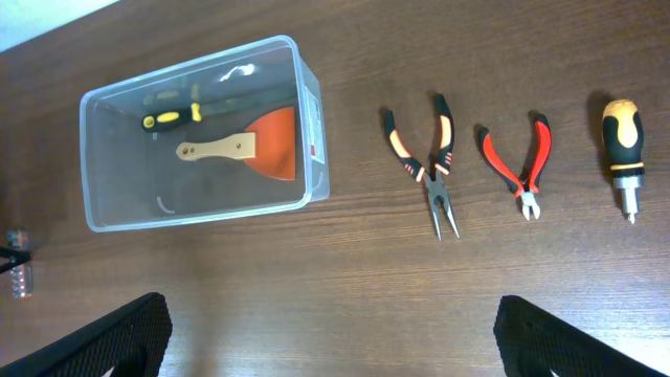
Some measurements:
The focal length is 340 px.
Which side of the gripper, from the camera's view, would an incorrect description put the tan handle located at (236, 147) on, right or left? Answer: Right
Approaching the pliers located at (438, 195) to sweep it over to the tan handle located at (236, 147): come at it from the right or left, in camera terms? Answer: Right
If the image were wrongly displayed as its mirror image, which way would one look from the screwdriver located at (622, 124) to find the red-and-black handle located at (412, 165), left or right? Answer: Right
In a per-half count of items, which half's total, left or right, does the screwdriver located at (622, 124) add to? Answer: Right
